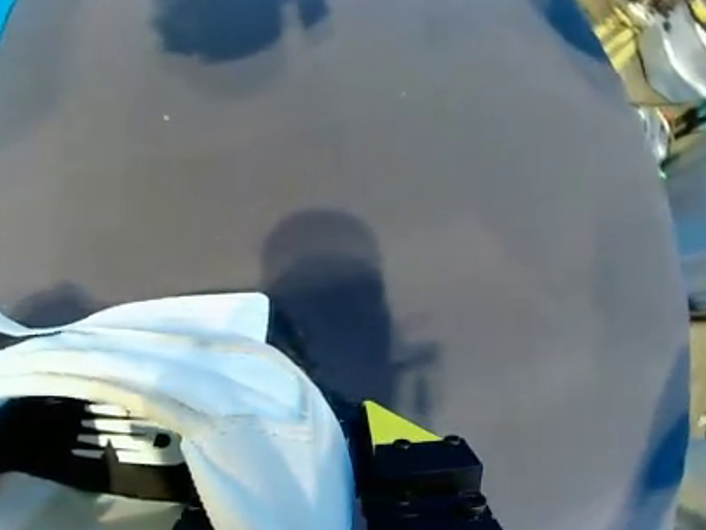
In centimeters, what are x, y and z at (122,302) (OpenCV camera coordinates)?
(-14.5, 2.4, 19.9)

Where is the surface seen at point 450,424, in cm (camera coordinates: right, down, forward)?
(6.1, 9.9, 20.9)

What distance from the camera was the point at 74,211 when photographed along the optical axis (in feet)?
0.665

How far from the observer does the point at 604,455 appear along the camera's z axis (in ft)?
0.703

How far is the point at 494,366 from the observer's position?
215 millimetres

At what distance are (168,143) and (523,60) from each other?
27.8 cm

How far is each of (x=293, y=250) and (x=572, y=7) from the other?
372 millimetres

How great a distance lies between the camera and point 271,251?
21.1cm

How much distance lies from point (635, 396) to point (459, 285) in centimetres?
19.2

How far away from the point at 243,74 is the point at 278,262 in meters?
0.135

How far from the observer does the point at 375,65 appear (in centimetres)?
23.1

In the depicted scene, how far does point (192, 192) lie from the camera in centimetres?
21.1

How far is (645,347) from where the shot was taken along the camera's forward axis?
226mm

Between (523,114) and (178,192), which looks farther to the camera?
(523,114)

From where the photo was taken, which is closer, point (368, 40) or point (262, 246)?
point (262, 246)

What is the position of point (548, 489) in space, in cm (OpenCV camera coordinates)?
(14.7, 16.5, 20.8)

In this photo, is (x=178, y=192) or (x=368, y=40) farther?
(x=368, y=40)

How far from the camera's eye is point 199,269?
8.14 inches

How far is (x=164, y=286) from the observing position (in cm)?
20.4

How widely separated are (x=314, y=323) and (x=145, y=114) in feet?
0.611

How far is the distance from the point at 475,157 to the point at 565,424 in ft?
0.651
